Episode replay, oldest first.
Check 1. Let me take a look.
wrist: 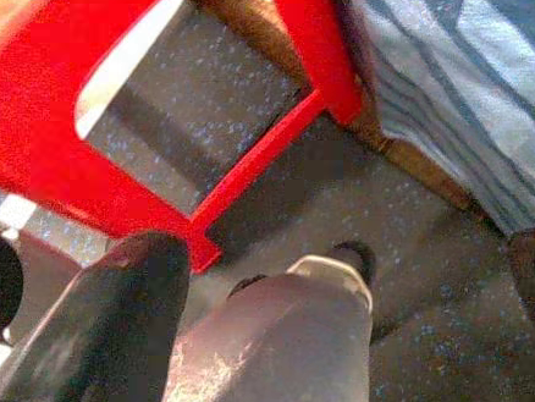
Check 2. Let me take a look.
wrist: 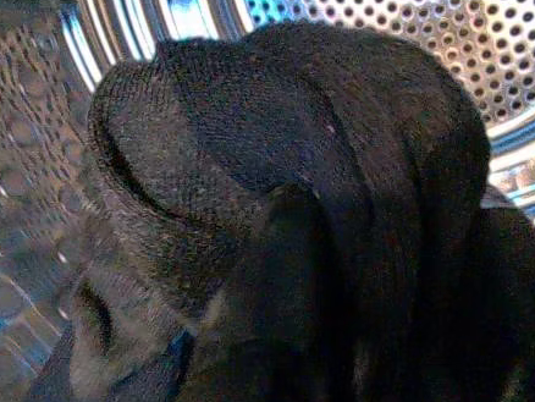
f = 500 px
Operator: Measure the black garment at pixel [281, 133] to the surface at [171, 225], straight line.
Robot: 31 mm
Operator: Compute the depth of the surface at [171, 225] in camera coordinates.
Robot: 100 mm
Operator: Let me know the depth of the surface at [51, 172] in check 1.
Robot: 341 mm
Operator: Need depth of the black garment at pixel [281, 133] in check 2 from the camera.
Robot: 83 mm
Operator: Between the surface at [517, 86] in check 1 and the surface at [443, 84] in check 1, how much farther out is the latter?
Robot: 64 mm
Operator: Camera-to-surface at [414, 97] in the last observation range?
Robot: 74 mm
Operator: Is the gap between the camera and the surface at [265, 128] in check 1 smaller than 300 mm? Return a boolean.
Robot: false
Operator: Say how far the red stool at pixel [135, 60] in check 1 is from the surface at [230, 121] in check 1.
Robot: 166 mm
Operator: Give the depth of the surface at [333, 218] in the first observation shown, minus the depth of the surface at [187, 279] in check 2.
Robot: 515 mm
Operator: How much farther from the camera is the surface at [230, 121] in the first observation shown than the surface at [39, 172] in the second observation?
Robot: 248 mm
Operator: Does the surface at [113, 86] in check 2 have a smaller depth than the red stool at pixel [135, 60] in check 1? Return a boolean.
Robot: true
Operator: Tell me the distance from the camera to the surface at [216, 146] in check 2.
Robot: 92 mm
